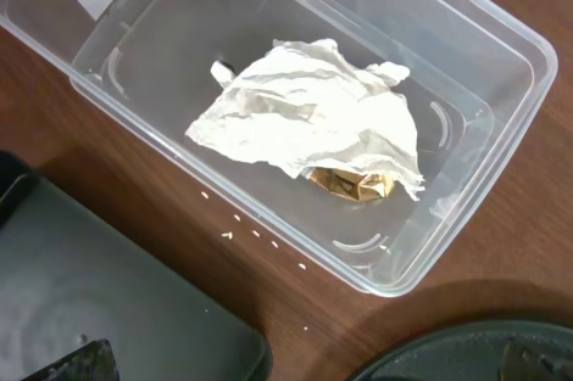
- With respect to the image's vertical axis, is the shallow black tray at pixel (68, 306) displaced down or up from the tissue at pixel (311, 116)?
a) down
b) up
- a) down
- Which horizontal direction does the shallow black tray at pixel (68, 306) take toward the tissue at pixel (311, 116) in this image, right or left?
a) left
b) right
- b) right
